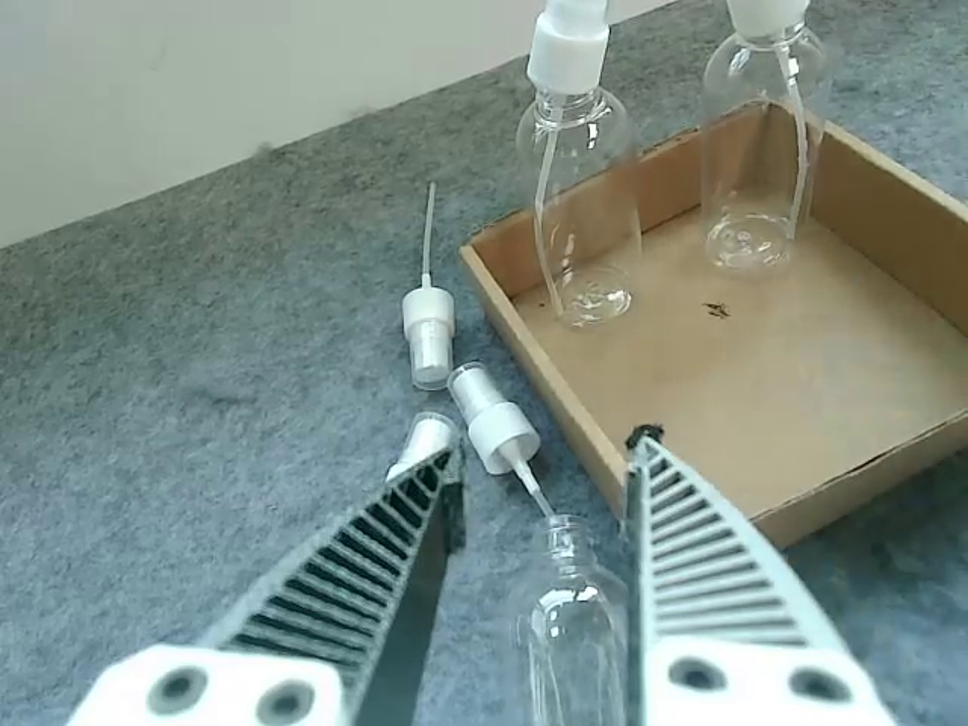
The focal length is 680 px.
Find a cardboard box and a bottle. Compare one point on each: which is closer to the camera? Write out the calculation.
Cardboard box: pixel (808, 400), depth ≈ 24.6 cm
Bottle: pixel (577, 136), depth ≈ 22.1 cm
Comparison: 22.1 < 24.6
Answer: bottle
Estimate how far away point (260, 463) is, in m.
0.284
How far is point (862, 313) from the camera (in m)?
0.263
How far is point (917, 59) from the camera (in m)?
0.347
